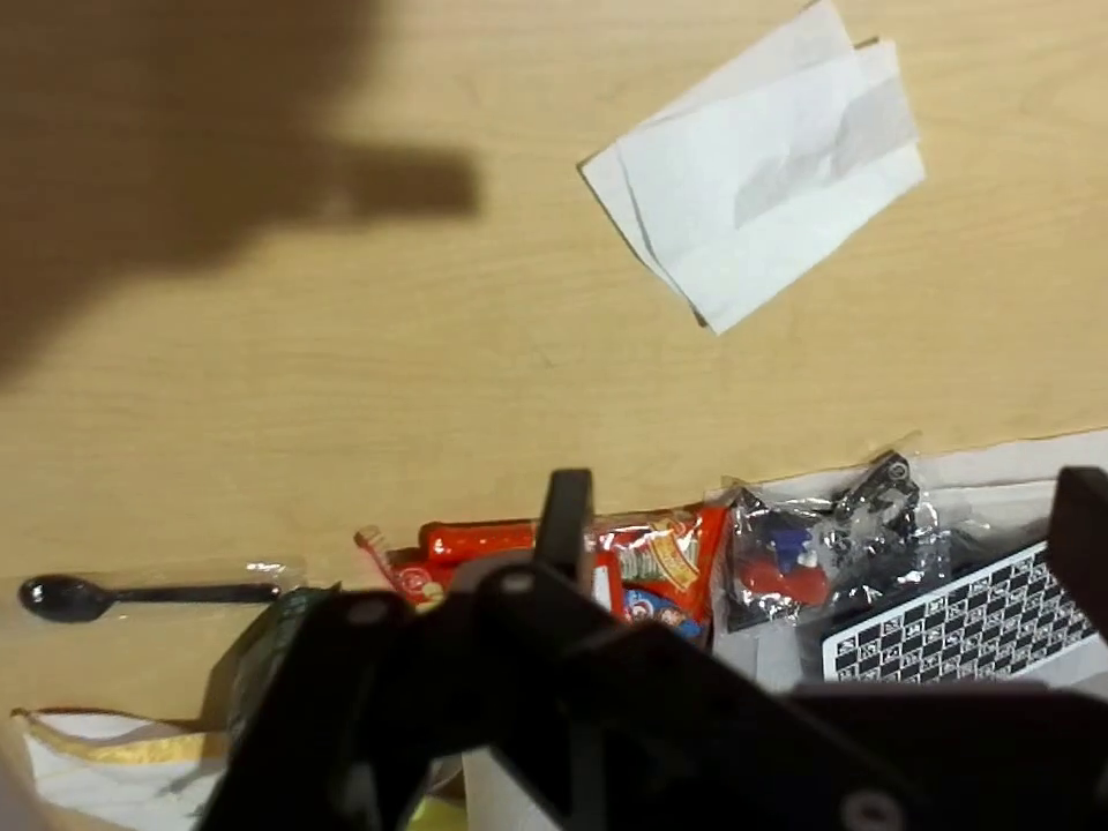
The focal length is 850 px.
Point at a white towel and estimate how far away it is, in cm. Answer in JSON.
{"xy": [757, 173], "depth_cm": 45.7}
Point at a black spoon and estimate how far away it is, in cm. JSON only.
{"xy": [158, 594], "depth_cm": 52.3}
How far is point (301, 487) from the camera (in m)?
0.504
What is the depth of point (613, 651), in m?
0.092
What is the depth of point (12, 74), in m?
0.349
